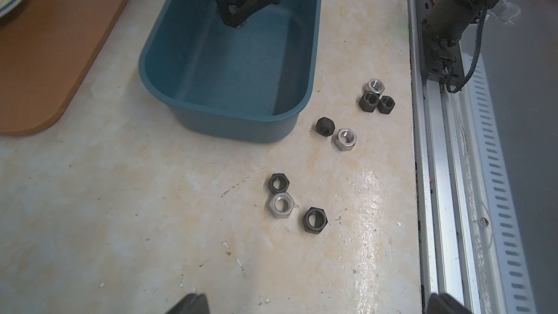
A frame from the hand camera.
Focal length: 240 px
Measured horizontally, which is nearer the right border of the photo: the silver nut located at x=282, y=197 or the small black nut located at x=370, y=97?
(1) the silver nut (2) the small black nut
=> 2
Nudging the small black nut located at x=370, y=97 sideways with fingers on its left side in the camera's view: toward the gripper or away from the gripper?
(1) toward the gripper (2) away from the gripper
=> 2
